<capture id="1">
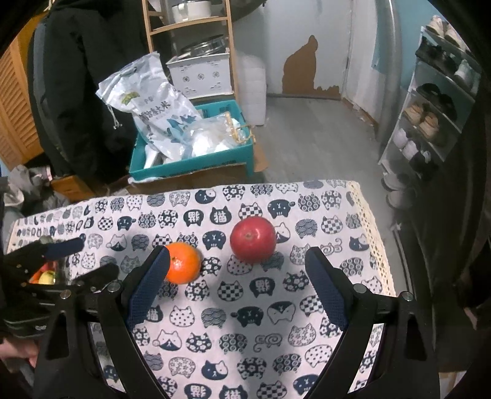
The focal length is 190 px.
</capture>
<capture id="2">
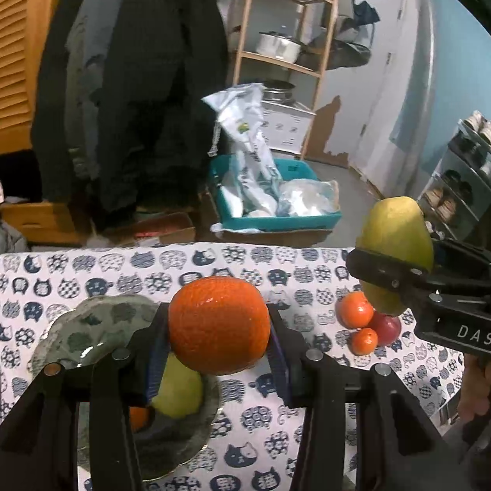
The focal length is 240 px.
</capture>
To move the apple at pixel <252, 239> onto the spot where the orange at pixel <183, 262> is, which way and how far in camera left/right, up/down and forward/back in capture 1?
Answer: left: 3.9 inches, down: 1.4 inches and back: 0.2 inches
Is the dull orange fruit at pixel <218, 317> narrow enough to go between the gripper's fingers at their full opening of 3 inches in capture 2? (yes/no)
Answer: yes
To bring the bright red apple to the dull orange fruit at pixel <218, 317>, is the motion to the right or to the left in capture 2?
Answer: left
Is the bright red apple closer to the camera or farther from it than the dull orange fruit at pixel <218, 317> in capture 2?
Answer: farther
